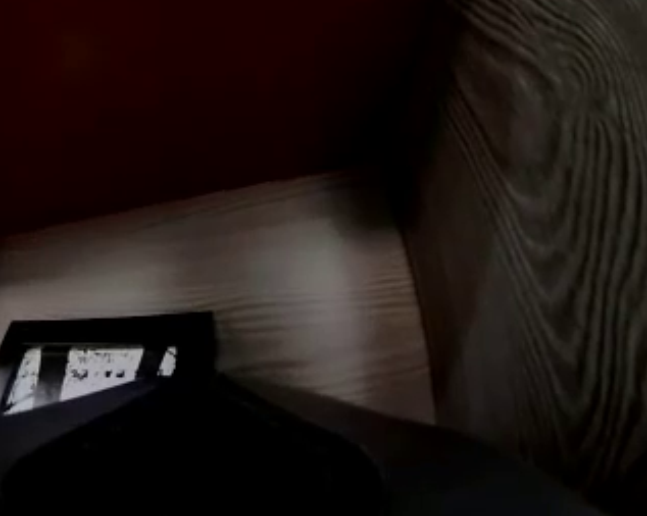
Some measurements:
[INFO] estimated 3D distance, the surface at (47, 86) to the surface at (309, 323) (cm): 13.9
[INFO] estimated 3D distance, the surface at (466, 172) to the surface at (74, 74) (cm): 12.2
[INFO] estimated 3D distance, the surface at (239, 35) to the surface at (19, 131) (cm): 8.4
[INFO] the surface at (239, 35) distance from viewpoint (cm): 6.9
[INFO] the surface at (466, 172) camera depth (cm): 10.0
